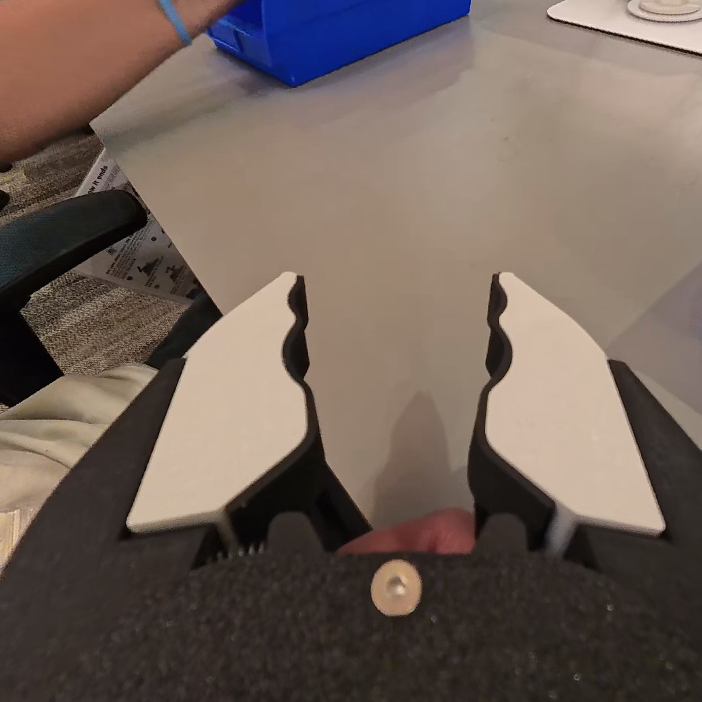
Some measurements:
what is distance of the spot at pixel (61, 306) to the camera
~140.8 centimetres
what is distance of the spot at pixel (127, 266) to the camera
~79.7 centimetres
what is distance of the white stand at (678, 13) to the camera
~35.0 centimetres
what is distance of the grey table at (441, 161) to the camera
~29.1 centimetres
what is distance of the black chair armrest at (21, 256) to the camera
~37.2 centimetres
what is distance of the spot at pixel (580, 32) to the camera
~38.2 centimetres
